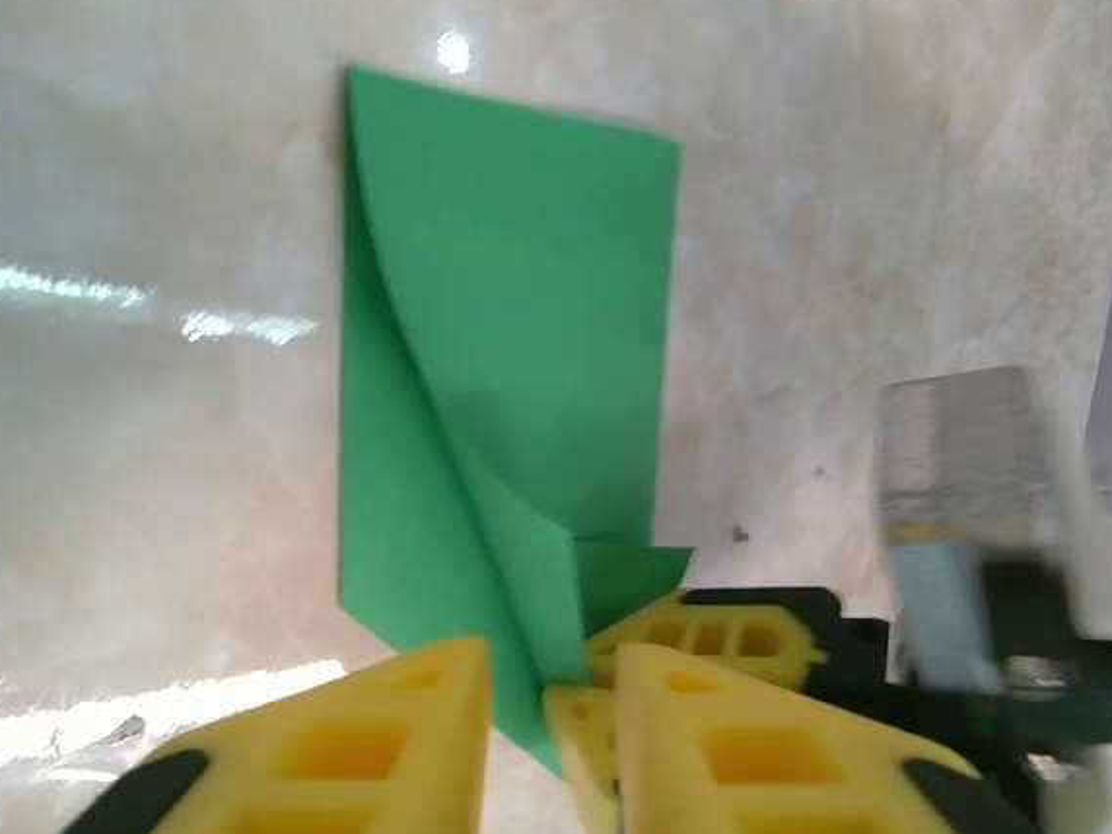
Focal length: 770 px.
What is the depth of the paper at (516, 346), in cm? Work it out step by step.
Real span ≈ 14.1 cm
Opposite edges: (512, 737), (520, 107)
Span in the image = sqrt((520 - 512)^2 + (737 - 107)^2) = 630 px
Depth = focal length * real span / span in the image = 770 * 14.1 / 630 = 17.2 cm
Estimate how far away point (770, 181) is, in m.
0.227
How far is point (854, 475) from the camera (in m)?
0.301
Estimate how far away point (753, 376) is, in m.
0.237
